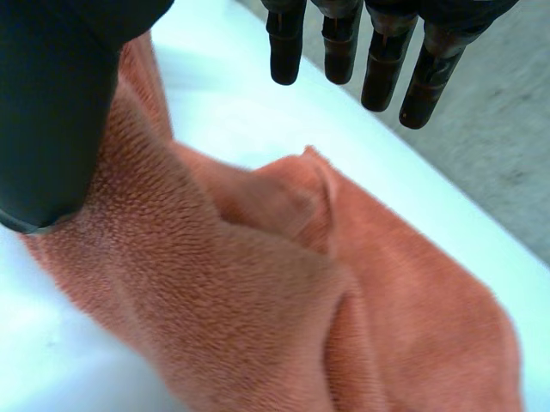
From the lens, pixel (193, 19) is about 0.573 m away.
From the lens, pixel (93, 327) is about 0.158 m away.
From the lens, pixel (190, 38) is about 0.496 m away.
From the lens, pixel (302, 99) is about 0.537 m away.
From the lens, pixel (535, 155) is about 0.514 m away.
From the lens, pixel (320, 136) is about 0.457 m away.
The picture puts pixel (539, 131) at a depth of 0.506 m.
